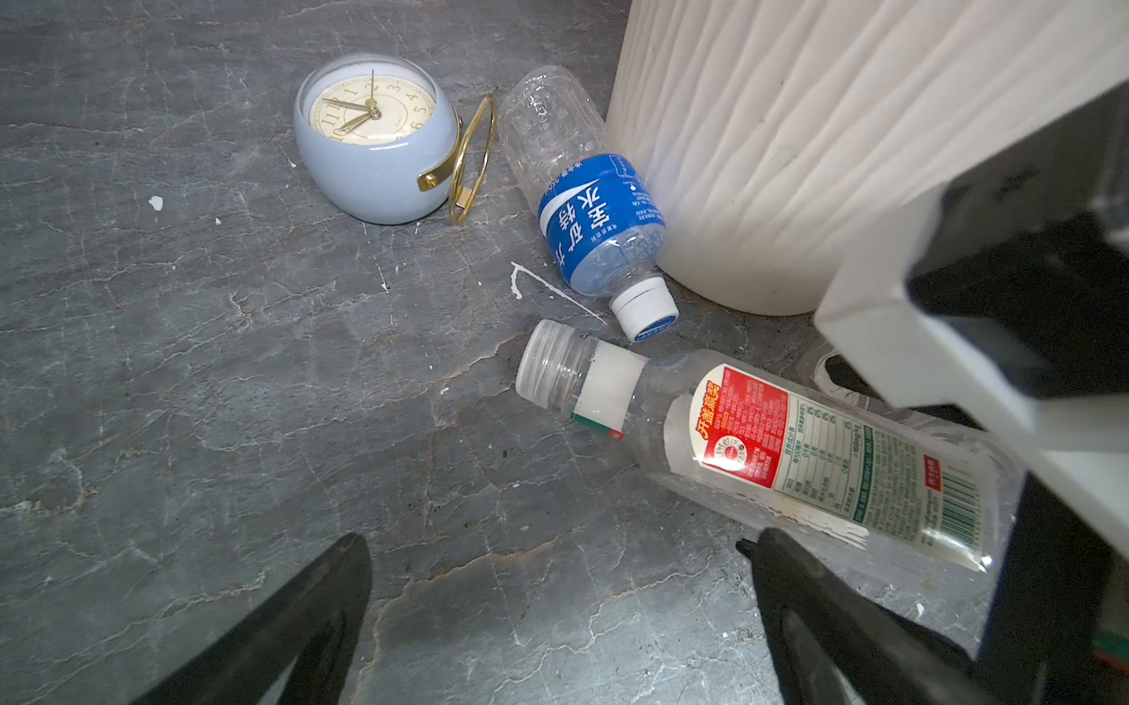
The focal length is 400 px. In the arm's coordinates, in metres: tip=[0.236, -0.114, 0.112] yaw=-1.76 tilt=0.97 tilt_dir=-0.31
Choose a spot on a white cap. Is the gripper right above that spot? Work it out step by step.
White cap: at (644, 309)
Spot straight below the gripper: (522, 562)
Offset right in the picture ≈ 0.053 m
Offset up in the picture ≈ 0.105 m
Picture right, in the arm's axes = (cos(yaw), sin(yaw)) = (cos(-1.76), sin(-1.76)) = (-0.188, -0.982)
Picture up, in the arm's axes = (-sin(yaw), cos(yaw)) = (0.982, -0.188)
Move = offset right × picture right + offset up × picture up = 0.053 × (-0.188, -0.982) + 0.105 × (0.982, -0.188) = (0.093, -0.072) m
New position = tip + move = (0.236, -0.114) + (0.093, -0.072) = (0.329, -0.186) m
Length of the move = √(0.093² + (-0.072)²) = 0.118 m
Lined up (within 0.02 m)? 0.118 ≥ 0.02, so no
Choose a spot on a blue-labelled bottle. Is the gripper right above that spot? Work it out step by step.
Blue-labelled bottle: at (601, 224)
Spot straight below the gripper: (522, 562)
Offset right in the picture ≈ 0.028 m
Offset up in the picture ≈ 0.139 m
Picture right, in the arm's axes = (cos(yaw), sin(yaw)) = (cos(-1.76), sin(-1.76)) = (-0.188, -0.982)
Picture up, in the arm's axes = (-sin(yaw), cos(yaw)) = (0.982, -0.188)
Move = offset right × picture right + offset up × picture up = 0.028 × (-0.188, -0.982) + 0.139 × (0.982, -0.188) = (0.131, -0.054) m
New position = tip + move = (0.236, -0.114) + (0.131, -0.054) = (0.367, -0.168) m
Length of the move = √(0.131² + (-0.054)²) = 0.142 m
Lined up (within 0.02 m)? 0.142 ≥ 0.02, so no
